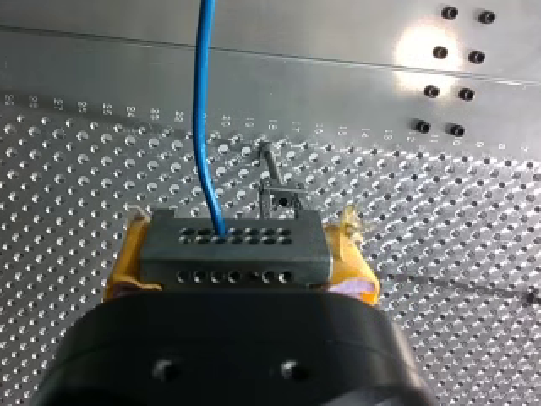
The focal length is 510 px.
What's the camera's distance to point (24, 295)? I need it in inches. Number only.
19.3

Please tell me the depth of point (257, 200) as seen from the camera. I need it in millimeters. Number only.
482

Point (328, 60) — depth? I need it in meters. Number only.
0.442

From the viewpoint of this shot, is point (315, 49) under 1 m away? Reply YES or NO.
YES

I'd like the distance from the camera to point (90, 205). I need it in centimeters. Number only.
46.3

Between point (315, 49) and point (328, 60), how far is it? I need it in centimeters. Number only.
1.5

